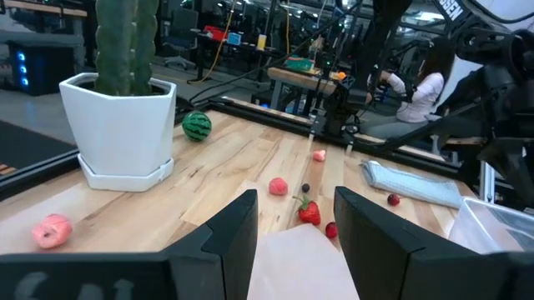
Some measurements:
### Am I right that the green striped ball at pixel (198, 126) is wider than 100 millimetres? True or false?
false

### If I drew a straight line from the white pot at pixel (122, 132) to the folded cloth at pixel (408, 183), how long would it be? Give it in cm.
roughly 54.3 centimetres

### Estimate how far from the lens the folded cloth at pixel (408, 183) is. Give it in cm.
roughly 57.2 centimetres

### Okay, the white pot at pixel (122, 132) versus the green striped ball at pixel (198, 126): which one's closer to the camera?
the white pot

